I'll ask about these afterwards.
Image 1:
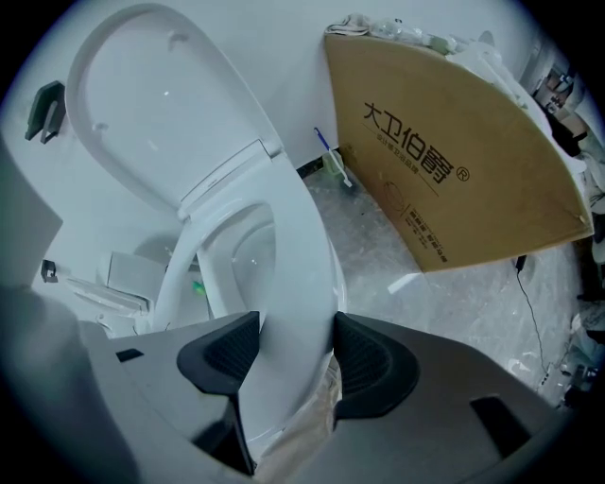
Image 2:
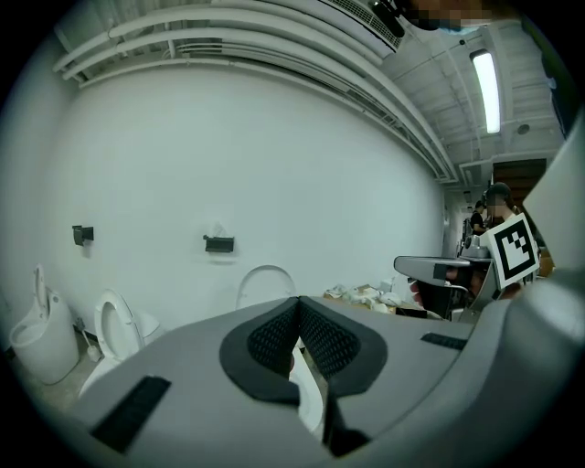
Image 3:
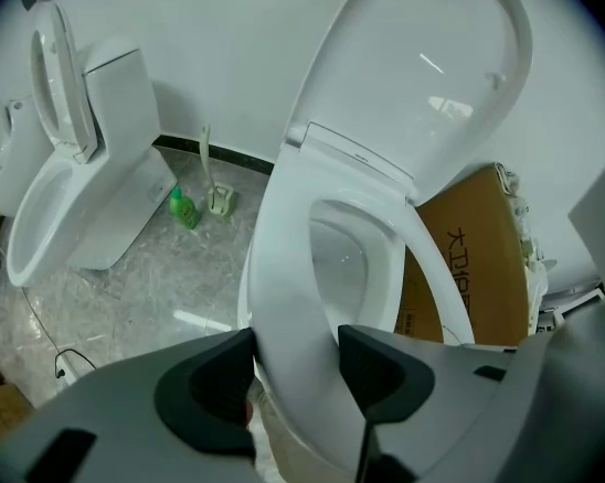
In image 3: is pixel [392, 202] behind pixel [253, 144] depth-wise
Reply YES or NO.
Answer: NO.
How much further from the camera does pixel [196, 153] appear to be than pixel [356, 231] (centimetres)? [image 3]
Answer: About 30.7 cm.
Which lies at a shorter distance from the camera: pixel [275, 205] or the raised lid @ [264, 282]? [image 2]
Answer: The raised lid @ [264, 282].
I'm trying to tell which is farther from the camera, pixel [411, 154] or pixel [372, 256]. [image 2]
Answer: Pixel [411, 154].
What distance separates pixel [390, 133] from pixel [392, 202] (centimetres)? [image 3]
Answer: About 15.6 cm.
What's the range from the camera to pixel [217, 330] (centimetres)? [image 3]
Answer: About 54.0 cm.
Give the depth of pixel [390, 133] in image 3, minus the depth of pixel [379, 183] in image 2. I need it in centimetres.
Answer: -97.3 cm.
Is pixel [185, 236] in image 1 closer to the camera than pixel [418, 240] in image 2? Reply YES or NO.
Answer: YES.
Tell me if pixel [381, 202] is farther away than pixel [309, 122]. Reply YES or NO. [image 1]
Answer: YES.
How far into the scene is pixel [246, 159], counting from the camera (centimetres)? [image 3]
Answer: About 73.6 cm.
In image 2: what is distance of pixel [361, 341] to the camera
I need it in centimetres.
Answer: About 5.1 cm.
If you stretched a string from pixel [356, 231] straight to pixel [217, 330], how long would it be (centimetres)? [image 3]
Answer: About 60.3 cm.
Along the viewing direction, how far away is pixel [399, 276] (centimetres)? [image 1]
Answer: About 56.7 cm.
